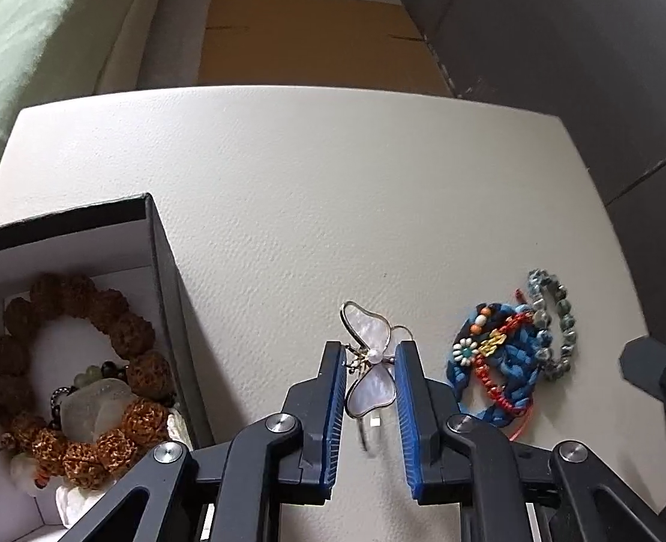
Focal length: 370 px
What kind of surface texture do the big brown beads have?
Rough and bumpy, with deep grooves

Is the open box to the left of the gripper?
Yes, it is.

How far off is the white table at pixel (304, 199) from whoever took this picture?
18.5 cm

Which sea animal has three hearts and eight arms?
The octopus has three hearts and eight arms.

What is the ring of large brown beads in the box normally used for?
It is normally worn around the wrist as a bracelet or held as prayer beads.

